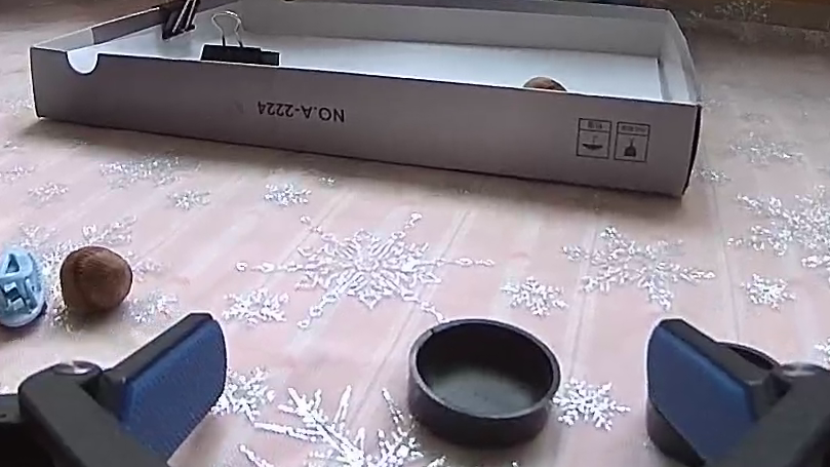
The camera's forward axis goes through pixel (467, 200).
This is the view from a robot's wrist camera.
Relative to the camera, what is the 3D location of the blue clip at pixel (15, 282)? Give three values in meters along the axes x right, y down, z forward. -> (-0.116, 0.038, 0.181)
